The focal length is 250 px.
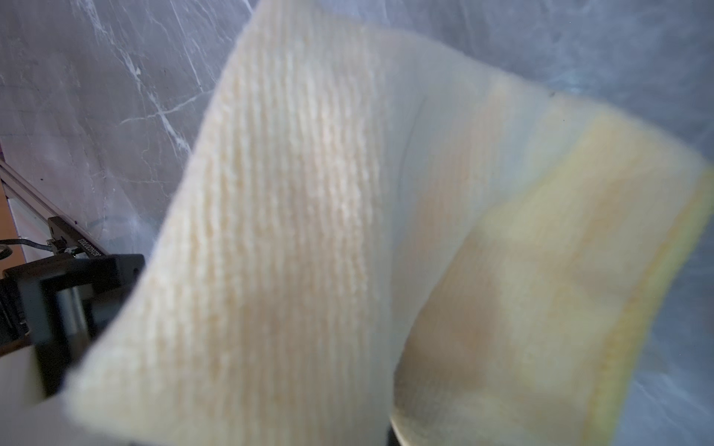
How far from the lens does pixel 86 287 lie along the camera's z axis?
10.2 centimetres

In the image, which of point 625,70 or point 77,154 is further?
point 77,154

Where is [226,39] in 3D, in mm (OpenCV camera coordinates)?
(-70, -95, 144)

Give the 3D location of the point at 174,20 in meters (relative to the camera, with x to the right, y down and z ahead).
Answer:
(-0.110, -0.116, 0.158)

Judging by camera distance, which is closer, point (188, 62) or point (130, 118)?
point (188, 62)

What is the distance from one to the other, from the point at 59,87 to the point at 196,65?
21.9cm

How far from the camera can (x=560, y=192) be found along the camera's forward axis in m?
0.08

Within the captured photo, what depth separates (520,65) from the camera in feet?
0.29

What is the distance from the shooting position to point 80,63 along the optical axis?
223 mm

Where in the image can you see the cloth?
(309, 231)

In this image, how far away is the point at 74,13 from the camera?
208 mm

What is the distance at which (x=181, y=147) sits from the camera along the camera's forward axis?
0.19 metres

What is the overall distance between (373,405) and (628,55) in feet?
0.39

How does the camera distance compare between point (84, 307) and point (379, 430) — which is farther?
point (84, 307)

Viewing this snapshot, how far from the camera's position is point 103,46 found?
0.20 metres

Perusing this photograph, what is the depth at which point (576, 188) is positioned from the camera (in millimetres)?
79

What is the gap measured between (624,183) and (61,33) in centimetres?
40.3
